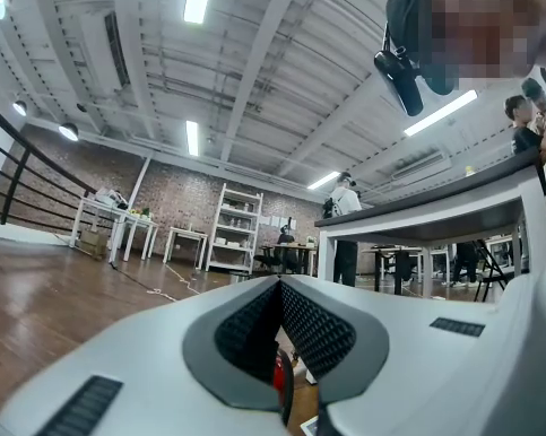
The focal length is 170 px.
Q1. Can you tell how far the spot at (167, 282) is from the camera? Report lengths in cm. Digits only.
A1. 194.9

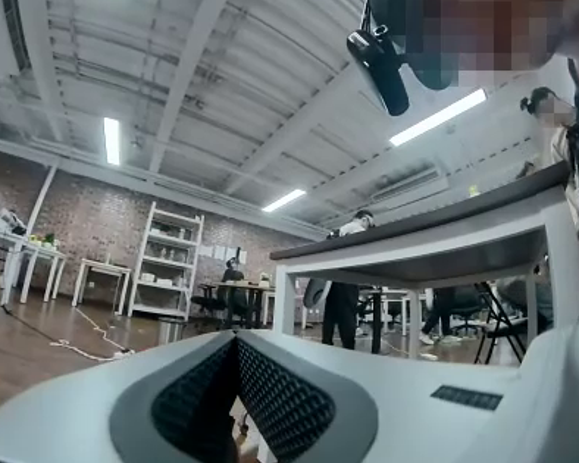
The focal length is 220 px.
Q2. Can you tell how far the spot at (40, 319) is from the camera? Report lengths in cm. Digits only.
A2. 119.7

